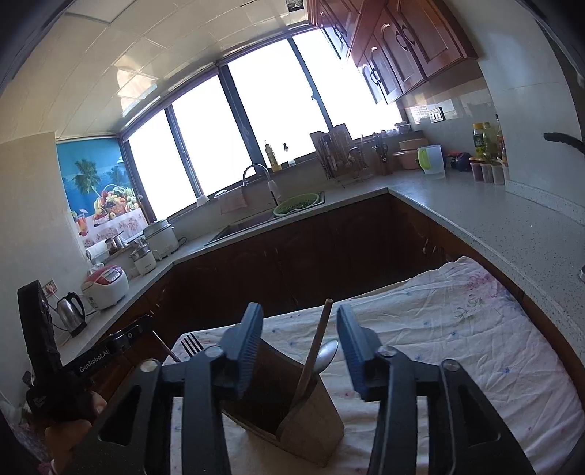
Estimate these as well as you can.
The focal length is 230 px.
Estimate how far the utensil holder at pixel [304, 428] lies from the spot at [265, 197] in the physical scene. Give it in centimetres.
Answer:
~165.3 centimetres
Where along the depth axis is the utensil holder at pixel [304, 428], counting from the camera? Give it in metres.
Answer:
~0.147 metres
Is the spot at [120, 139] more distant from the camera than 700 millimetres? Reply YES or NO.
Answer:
YES
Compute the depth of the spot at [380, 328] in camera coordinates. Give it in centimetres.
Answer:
~35.7 centimetres
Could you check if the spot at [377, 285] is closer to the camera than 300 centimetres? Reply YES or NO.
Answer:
YES
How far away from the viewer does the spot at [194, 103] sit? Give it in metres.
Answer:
~1.610 metres
